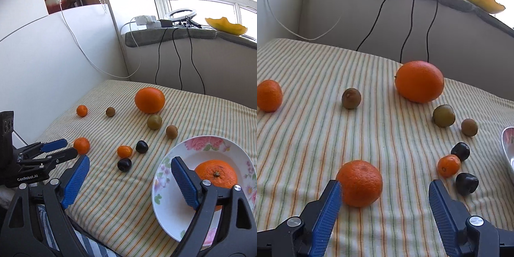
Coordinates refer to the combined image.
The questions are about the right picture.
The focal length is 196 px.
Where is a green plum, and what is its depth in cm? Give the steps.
Location: (443, 115)
Edges: (439, 105), (446, 127)
Apparent size = √((446 − 439)² + (127 − 105)²) = 23 px
Real size ≈ 3.2 cm
Distance from the camera = focal length × real size / apparent size = 196 × 3.2 / 23 = 27.3 cm
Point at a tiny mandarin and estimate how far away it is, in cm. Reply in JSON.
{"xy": [449, 166], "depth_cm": 19.5}
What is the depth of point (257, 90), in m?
0.180
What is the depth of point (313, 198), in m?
0.145
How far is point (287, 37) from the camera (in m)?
0.414
